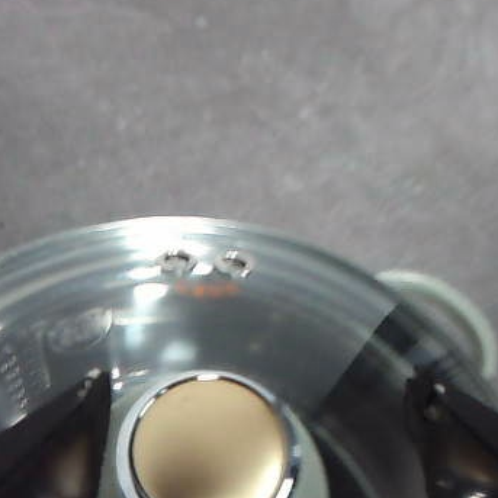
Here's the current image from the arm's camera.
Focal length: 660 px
(1) Am I to the right of the lid at pixel (135, 346), meaning I should slide left?
Solution: yes
